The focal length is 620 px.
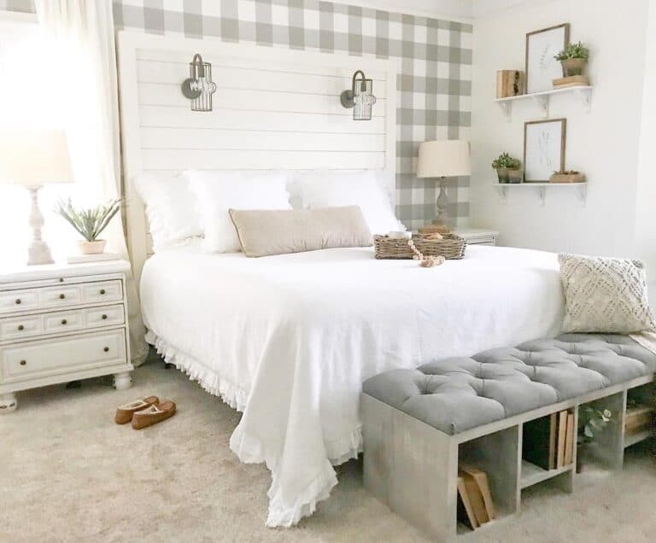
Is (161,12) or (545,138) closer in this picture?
(161,12)

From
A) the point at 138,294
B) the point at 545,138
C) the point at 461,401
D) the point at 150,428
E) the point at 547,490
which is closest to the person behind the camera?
the point at 461,401

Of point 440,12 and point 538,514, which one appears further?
point 440,12

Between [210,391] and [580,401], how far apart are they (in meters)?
1.46

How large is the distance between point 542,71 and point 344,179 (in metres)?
1.64

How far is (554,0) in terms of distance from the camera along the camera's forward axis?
4188mm

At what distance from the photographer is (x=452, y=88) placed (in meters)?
4.89

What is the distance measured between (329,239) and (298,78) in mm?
1387

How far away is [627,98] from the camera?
149 inches

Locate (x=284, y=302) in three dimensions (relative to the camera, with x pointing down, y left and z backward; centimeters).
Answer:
(10, 15, -207)

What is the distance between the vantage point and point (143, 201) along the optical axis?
11.7ft

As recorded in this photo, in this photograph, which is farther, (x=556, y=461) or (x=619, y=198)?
(x=619, y=198)

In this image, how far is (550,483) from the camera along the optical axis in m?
2.20

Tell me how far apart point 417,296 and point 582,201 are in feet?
7.95

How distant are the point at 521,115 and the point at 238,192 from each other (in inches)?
91.2

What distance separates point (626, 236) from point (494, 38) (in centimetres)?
186

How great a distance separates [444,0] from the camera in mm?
4727

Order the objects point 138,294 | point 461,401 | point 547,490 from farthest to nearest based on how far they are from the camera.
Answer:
point 138,294
point 547,490
point 461,401

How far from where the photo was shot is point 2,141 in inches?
116

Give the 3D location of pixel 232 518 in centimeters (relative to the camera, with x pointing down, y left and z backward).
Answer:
(79, 30, -199)

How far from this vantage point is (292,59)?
4.05m

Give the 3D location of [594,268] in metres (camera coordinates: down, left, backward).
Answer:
(-0.01, -1.08, -2.54)

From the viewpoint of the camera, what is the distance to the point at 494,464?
2.01 meters
